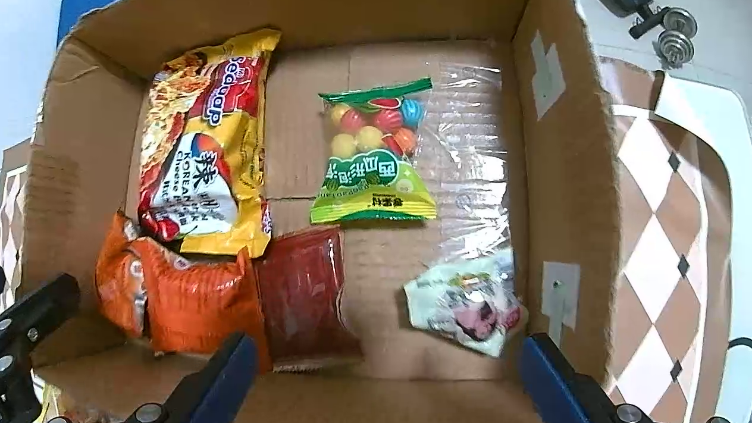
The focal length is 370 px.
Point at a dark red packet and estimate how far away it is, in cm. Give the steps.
Location: (301, 265)
Endpoints: (294, 232), (318, 368)
Apparent span = √((318 - 294)² + (368 - 232)²) = 138 px
True span ≈ 8.8 cm
Distance from the camera = focal length · true span / apparent span = 370 · 8.8 / 138 = 23.6 cm
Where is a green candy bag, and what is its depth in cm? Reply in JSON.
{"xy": [371, 179], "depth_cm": 19.9}
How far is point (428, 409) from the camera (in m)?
0.173
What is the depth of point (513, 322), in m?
0.187
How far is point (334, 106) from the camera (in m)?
0.212
